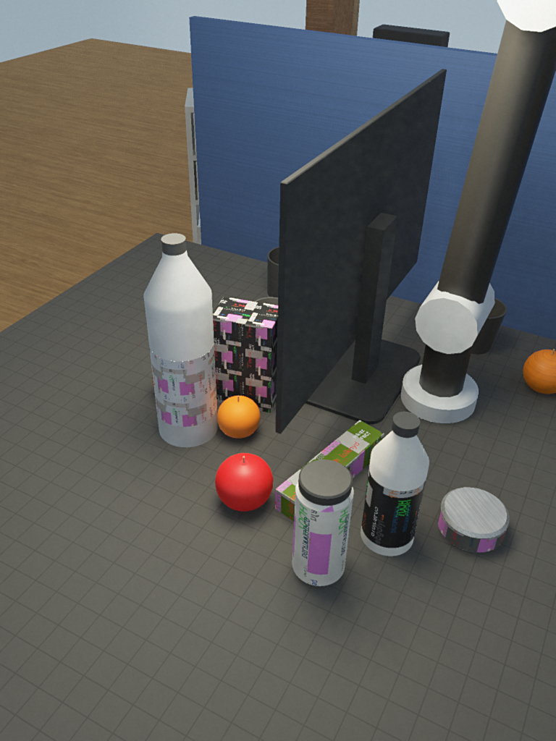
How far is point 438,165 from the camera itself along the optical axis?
1.374m

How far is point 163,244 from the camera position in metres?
0.843

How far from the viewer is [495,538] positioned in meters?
0.841

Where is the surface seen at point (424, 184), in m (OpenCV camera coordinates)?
(0.251, -0.319, 1.176)

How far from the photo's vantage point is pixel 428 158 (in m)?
1.148

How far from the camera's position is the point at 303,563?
2.603ft

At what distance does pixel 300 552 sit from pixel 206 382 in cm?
28.0

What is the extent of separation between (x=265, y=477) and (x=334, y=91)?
885 millimetres

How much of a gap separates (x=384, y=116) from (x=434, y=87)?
219mm

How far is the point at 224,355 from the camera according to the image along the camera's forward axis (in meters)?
1.024

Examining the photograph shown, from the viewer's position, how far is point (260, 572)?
82.9cm

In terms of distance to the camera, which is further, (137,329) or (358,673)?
(137,329)

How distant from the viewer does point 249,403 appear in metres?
0.997

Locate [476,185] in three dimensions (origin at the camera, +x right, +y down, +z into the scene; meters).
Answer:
(0.246, -0.230, 0.855)

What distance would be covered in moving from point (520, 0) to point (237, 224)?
103.7 centimetres

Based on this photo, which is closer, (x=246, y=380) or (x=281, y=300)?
(x=281, y=300)

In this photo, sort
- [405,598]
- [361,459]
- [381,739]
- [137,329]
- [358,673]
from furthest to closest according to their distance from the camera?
1. [137,329]
2. [361,459]
3. [405,598]
4. [358,673]
5. [381,739]
